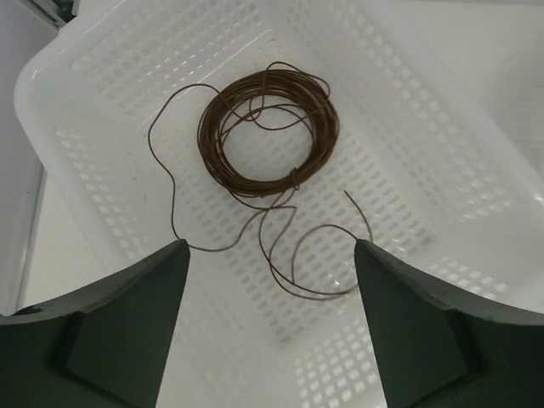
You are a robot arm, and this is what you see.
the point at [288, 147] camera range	32.3 centimeters
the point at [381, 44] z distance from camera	23.1 centimeters
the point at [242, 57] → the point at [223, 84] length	3.4 centimeters
